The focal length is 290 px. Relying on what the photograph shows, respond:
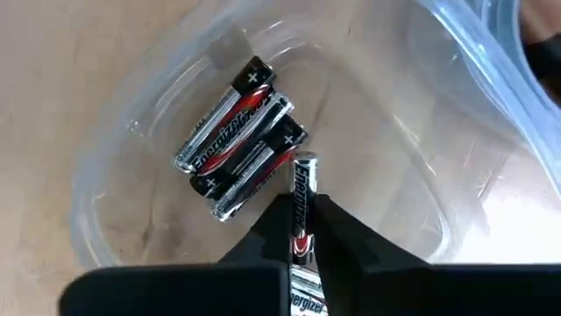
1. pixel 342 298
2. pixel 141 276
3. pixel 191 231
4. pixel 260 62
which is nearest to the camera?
pixel 141 276

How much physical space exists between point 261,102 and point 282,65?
0.02 m

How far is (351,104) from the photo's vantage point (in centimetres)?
10.2

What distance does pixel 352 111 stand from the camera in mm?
103

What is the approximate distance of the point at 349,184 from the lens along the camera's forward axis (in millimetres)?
111

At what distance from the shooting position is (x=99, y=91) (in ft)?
0.30

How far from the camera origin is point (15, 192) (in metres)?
0.10

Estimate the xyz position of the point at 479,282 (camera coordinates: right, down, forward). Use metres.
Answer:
(0.025, 0.016, 0.036)

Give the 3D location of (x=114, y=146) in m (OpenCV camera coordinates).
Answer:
(-0.056, -0.004, 0.096)

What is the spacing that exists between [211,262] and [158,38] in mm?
83

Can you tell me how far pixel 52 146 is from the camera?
9.3 cm

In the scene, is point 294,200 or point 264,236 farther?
point 294,200

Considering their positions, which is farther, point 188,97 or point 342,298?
point 188,97

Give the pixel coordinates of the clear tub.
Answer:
[115,237]

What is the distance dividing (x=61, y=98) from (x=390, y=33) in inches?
4.34

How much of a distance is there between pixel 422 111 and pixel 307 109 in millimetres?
44

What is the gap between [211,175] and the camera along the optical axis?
0.305 ft

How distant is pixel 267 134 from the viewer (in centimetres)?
9.1
